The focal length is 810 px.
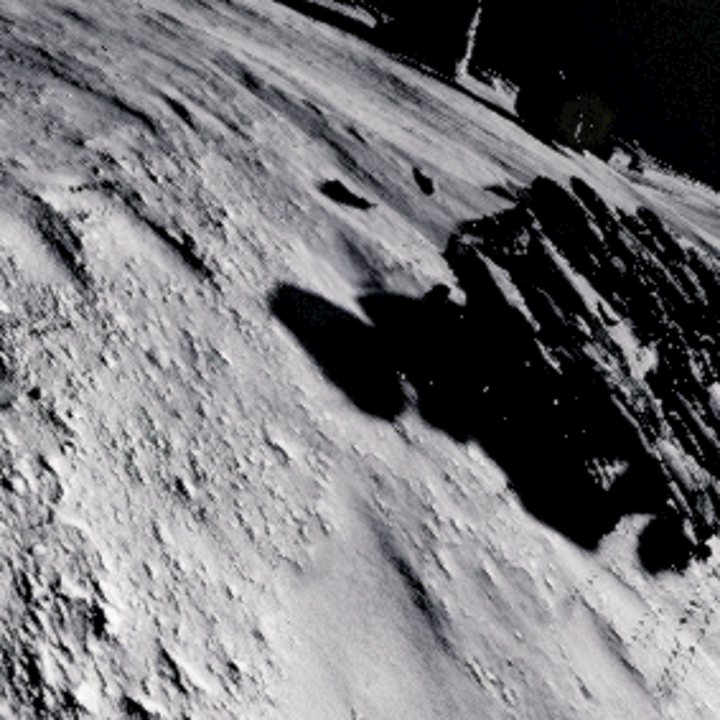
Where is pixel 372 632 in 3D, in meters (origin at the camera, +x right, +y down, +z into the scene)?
(0.09, 1.21, 4.11)

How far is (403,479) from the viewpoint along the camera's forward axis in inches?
206

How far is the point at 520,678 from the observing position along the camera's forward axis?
4.72 meters

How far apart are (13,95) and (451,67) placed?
56.3m

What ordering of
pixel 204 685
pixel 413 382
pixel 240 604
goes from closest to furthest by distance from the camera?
pixel 204 685
pixel 240 604
pixel 413 382

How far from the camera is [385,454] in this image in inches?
208

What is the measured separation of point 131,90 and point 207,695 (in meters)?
6.01

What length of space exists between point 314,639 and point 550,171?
26.9 m

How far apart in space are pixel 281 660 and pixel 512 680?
1662mm

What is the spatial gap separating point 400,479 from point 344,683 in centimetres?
158

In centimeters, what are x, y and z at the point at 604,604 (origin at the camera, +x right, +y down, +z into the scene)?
(176, 169, 607)

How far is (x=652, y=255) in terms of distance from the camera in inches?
835

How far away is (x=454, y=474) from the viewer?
5784 mm

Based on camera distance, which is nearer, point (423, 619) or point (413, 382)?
point (423, 619)

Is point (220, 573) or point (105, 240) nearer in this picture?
point (220, 573)

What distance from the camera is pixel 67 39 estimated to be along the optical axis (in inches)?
339

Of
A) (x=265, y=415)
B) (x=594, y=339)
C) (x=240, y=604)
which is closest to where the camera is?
(x=240, y=604)

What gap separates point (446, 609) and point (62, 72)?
5418 mm

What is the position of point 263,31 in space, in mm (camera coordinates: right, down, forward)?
(-3128, -10527, 25236)

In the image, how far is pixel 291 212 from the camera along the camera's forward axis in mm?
7944

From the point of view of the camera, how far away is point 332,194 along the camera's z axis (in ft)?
30.9

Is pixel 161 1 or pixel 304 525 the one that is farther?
pixel 161 1

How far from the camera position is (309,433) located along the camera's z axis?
15.8 ft
